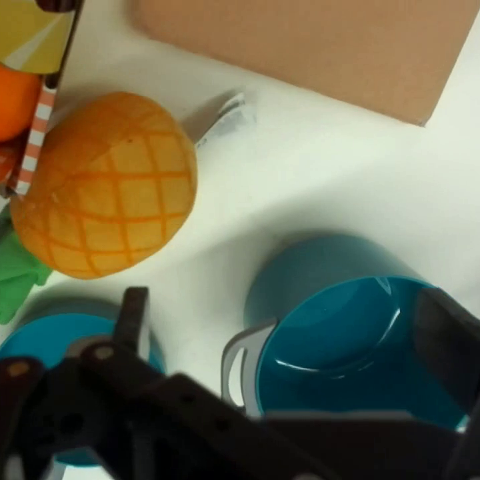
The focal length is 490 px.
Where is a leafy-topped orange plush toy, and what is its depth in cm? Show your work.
Pixel: (103, 209)
Opposite edges: (38, 257), (175, 120)
Size in the image = √((175 − 38)² + (257 − 120)²) = 194 px
True size ≈ 9.3 cm
Depth = focal length × true size ÷ size in the image = 490 × 9.3 ÷ 194 = 23.5 cm
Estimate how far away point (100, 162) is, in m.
0.21
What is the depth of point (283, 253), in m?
0.30
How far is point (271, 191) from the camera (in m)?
0.30
